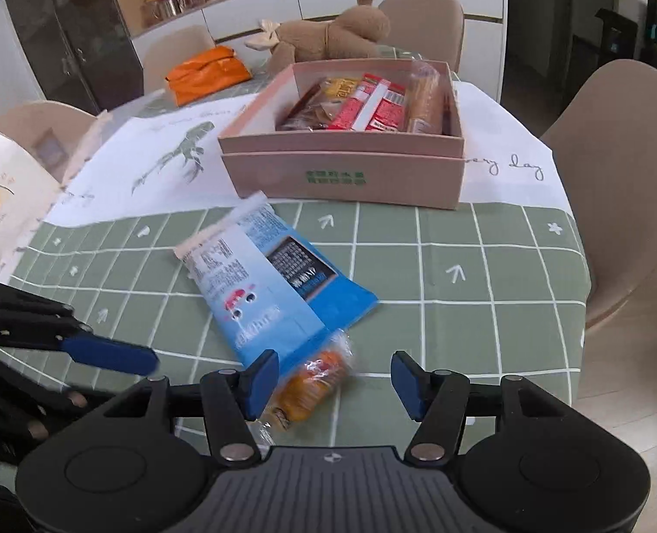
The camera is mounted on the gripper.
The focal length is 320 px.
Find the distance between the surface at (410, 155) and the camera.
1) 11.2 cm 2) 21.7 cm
2)
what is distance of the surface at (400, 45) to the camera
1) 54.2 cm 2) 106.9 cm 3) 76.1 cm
3)
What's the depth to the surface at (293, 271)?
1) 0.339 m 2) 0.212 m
2)
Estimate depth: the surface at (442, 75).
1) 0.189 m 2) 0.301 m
2)
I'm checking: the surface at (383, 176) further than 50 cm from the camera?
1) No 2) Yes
1)
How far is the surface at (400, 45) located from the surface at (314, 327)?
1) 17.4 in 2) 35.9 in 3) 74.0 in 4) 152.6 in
2)
